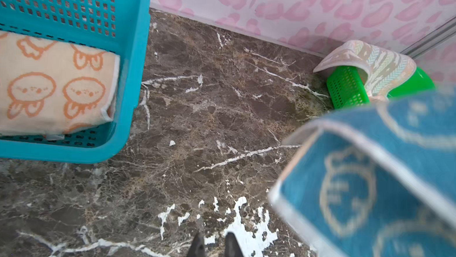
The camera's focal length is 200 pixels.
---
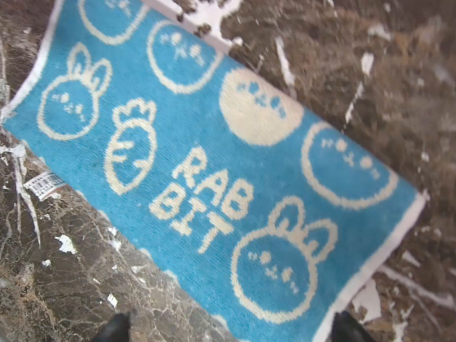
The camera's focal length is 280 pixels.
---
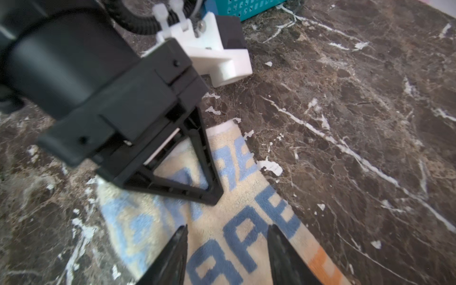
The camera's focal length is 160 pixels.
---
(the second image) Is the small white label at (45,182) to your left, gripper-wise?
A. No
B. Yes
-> B.
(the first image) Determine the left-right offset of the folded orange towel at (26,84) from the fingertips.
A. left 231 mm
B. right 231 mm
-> A.
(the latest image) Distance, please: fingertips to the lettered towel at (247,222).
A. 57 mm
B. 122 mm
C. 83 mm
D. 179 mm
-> A.
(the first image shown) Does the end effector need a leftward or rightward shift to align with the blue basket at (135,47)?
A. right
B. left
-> B.
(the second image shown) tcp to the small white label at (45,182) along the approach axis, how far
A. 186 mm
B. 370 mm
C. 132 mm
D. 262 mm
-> C.
